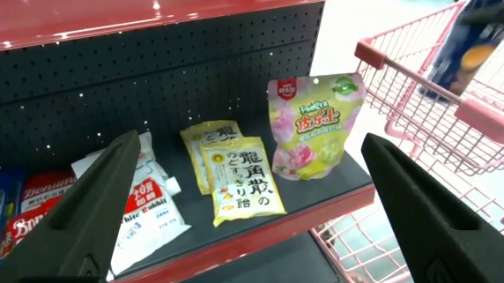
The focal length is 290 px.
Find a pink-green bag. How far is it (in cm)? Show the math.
Position in the image: (315, 123)
Edges: (271, 129), (354, 124)
Size in the image = sqrt((354 - 271)^2 + (129 - 124)^2) = 83 px
Actual size ≈ 15.7 cm
Depth = focal length * actual size / size in the image = 290 * 15.7 / 83 = 54.9 cm
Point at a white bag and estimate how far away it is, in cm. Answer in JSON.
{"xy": [140, 215], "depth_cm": 49.1}
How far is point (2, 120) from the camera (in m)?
0.516
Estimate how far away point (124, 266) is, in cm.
46.0
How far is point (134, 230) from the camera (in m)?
0.480
